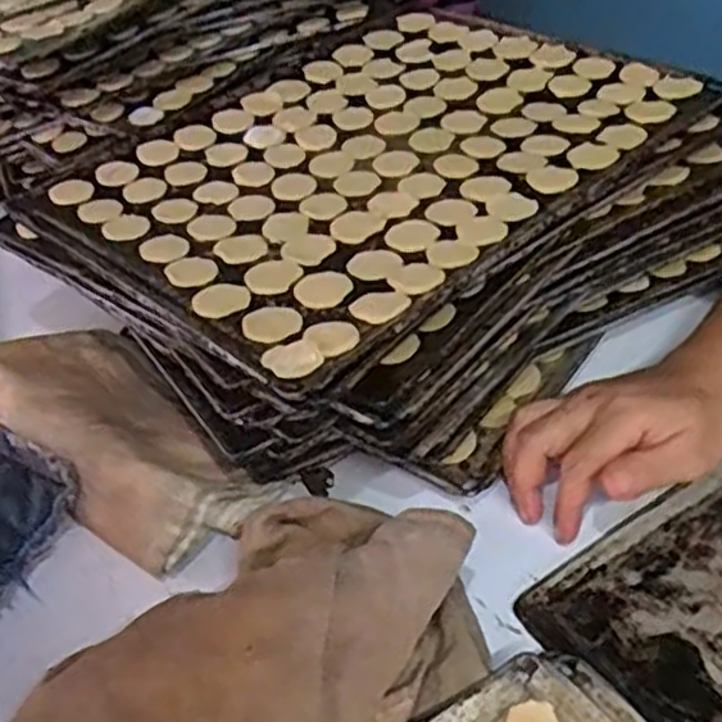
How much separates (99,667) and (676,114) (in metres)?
0.54

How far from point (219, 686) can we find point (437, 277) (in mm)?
254

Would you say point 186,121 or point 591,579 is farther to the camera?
point 186,121

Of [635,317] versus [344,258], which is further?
[635,317]

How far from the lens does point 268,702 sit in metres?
0.41

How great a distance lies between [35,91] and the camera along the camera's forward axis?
722 mm

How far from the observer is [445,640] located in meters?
0.44

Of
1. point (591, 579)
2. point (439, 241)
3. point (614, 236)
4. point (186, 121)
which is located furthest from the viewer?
point (186, 121)

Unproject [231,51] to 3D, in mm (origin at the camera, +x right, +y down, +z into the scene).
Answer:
(-128, -305, 840)

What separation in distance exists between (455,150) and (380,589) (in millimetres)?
339

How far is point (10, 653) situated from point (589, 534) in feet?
1.12

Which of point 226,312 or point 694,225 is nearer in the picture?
point 226,312

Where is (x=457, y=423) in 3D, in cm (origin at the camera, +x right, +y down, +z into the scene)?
(6.0, 3.9, 53.1)

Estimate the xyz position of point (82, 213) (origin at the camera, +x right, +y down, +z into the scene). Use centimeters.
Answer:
(-19.6, -10.4, 59.5)

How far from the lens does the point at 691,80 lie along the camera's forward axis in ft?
2.20

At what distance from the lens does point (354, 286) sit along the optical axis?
500 millimetres

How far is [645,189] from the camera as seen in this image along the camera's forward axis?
2.039 feet

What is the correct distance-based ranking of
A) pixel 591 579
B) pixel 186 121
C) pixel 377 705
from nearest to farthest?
pixel 377 705 < pixel 591 579 < pixel 186 121

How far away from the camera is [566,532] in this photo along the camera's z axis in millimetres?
503

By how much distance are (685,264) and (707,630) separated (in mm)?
302

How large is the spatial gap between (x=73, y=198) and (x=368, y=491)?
0.995 ft

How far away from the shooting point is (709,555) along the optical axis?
19.26 inches

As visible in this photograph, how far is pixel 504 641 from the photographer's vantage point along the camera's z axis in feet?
1.51
